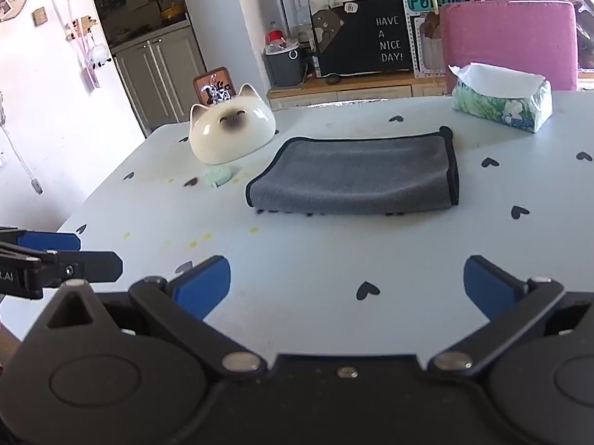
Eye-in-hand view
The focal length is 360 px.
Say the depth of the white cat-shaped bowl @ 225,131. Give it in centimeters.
62.3
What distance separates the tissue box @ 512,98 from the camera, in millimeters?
525
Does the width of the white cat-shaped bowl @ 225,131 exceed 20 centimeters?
No.
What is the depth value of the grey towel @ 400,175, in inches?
19.7
